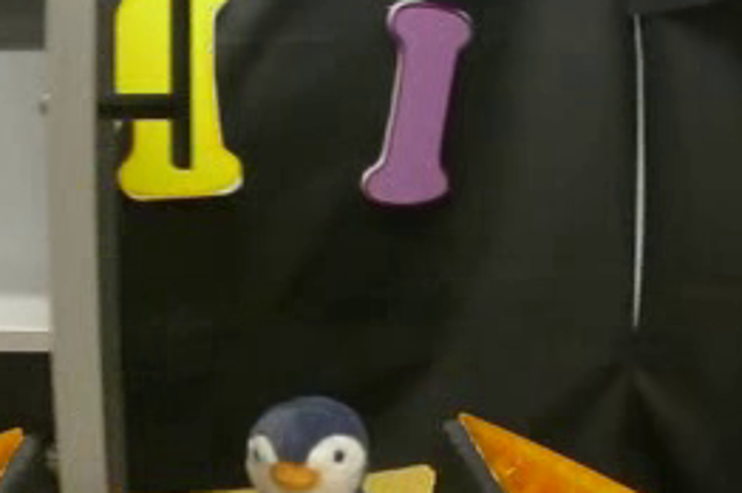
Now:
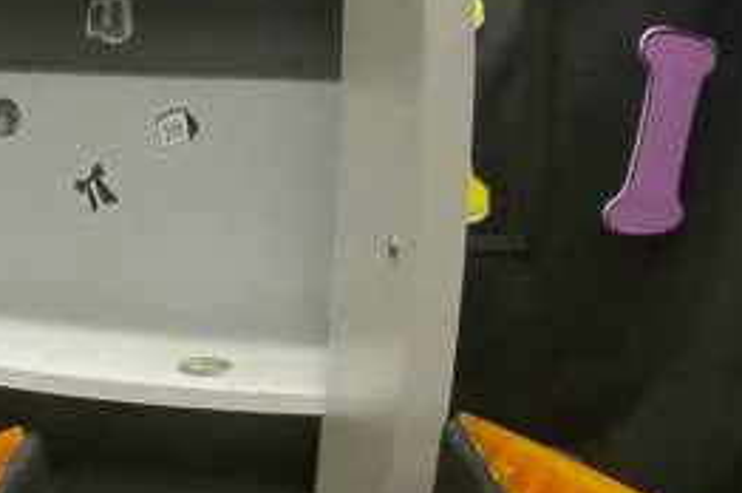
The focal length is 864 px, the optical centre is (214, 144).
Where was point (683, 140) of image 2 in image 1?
[442, 110]
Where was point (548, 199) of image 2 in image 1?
[303, 171]
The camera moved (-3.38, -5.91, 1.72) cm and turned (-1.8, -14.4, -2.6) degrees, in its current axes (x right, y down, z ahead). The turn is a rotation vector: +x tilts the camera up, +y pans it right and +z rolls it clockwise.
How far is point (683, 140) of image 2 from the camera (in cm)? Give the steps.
In image 1: (442, 110)
Lens distortion: too large to triangulate
Depth: about 94.3 cm
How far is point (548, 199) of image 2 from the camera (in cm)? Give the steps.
In image 1: (303, 171)
Lens distortion: too large to triangulate
Depth: about 96.8 cm
